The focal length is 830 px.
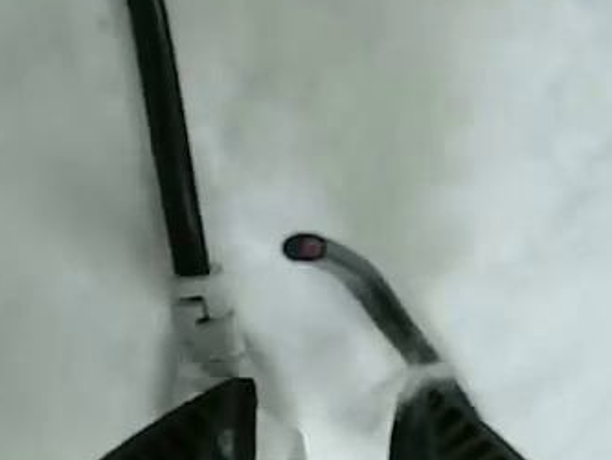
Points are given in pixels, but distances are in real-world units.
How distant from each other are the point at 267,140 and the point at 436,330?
0.132 feet

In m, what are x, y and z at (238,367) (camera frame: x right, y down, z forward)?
(-0.011, 0.022, 0.133)

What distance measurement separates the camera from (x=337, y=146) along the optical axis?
0.117 m

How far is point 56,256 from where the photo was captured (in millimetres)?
127

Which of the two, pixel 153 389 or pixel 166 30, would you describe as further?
pixel 153 389

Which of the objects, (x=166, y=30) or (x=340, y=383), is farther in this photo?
(x=340, y=383)

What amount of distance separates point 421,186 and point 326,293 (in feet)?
0.074

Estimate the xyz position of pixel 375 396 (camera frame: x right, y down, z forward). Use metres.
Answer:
(0.012, 0.028, 0.136)

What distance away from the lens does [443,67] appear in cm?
11.1

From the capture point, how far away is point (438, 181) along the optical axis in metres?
0.118

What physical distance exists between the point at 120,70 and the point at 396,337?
57 millimetres

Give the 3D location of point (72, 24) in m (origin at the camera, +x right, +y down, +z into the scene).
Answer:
(-0.030, -0.026, 0.111)

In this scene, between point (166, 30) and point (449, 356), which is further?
point (449, 356)

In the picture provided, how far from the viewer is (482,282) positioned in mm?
125

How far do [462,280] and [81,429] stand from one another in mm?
71

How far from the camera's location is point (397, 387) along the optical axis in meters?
0.135

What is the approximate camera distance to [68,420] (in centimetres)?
14.2

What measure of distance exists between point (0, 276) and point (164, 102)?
4.1 cm

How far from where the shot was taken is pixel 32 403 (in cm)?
14.1

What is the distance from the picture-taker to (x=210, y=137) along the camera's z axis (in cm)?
11.7
